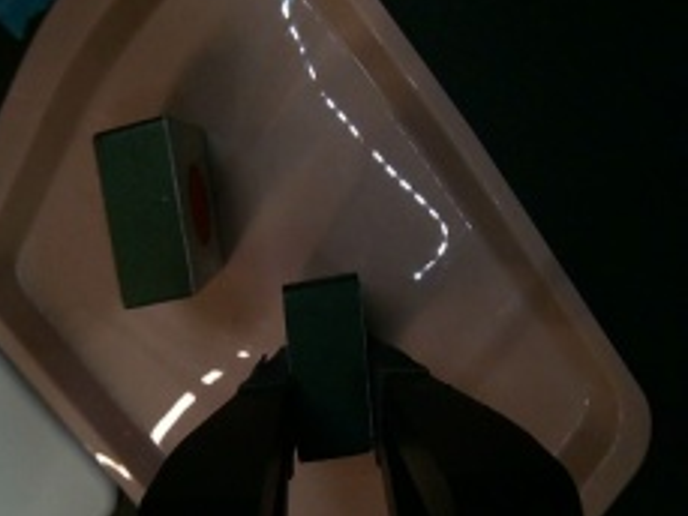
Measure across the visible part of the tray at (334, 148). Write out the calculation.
Real size ≈ 15.3 cm
Edge pixels: (72, 428), (473, 138)
Size in the image = √((473 − 72)² + (428 − 138)²) = 495 px
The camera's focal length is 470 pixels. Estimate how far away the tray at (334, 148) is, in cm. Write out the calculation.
Depth = focal length × real size ÷ size in the image = 470 × 15.3 ÷ 495 = 14.5 cm
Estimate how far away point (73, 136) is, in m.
0.155
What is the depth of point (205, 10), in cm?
14.9
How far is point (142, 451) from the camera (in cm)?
17.2
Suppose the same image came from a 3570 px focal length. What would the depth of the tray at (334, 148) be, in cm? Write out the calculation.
Depth = focal length × real size ÷ size in the image = 3570 × 15.3 ÷ 495 = 110.3 cm
